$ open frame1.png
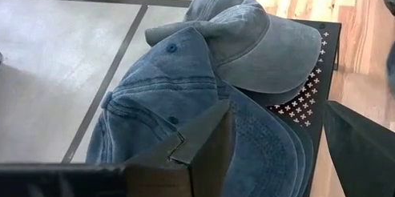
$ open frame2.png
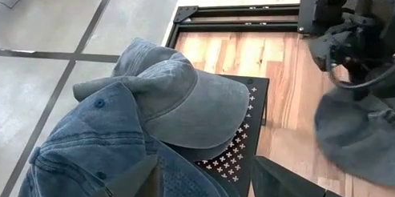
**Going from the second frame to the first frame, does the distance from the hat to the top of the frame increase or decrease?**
decrease

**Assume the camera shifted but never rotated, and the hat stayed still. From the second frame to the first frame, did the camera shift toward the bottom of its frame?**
yes

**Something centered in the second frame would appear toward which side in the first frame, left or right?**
right

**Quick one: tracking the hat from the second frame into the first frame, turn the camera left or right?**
right

